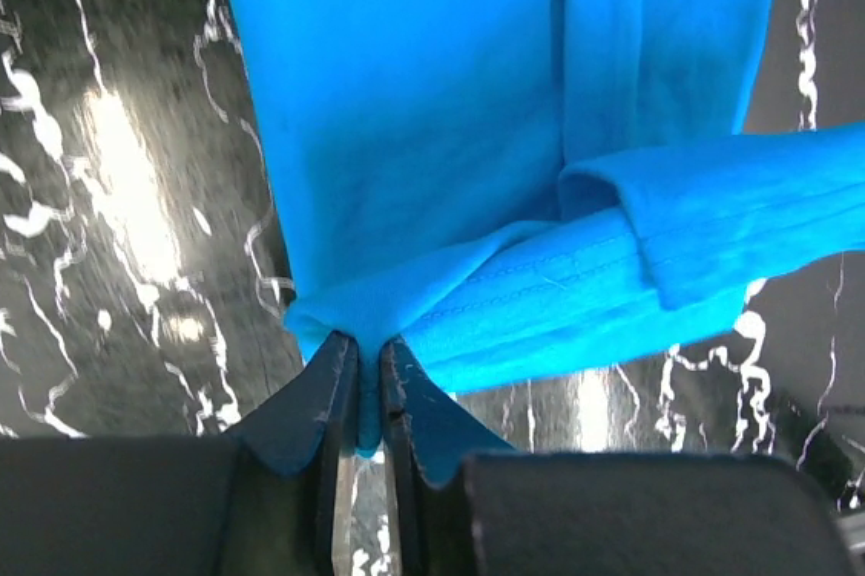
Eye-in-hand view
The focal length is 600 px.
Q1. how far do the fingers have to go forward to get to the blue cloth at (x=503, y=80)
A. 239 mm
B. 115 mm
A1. B. 115 mm

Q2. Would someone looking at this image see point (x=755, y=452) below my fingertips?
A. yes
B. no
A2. A. yes

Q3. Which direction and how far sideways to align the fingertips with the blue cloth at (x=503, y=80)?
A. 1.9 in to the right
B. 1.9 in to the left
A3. A. 1.9 in to the right

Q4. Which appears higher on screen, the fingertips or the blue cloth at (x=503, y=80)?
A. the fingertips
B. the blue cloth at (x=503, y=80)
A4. B. the blue cloth at (x=503, y=80)

